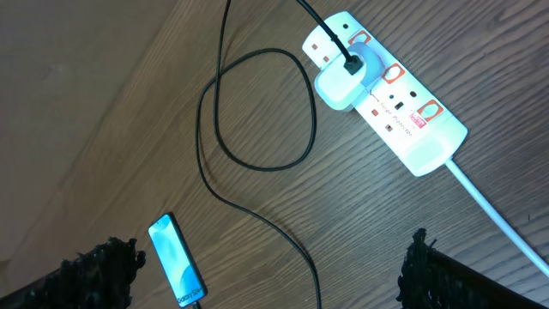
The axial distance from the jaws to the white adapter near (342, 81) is 21.8cm.
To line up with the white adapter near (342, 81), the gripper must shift right.
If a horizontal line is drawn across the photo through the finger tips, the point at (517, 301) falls below it.
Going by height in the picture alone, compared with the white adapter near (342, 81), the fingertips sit lower.
